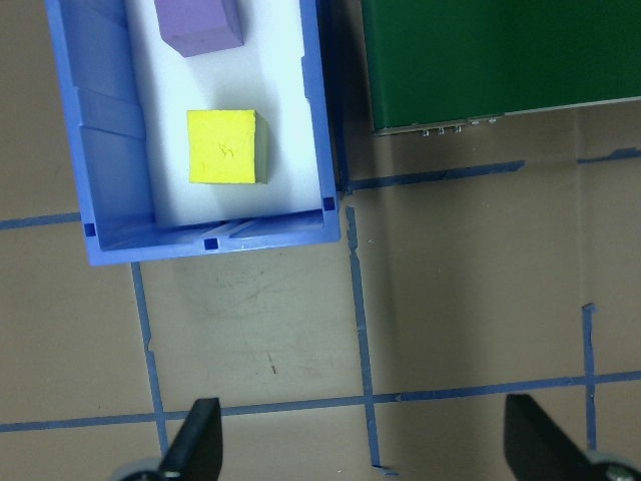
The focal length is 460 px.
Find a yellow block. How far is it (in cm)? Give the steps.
Pixel: (221, 146)
Opposite edges: (189, 146), (267, 146)
Apparent span = 267 - 189 = 78 px
Actual span ≈ 7.3 cm
Distance = focal length · actual span / apparent span = 460 · 7.3 / 78 = 43.1 cm
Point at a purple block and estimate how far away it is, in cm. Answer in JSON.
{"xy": [199, 23], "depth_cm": 40.0}
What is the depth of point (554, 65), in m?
0.40
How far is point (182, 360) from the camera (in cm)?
52.9
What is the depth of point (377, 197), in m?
0.49
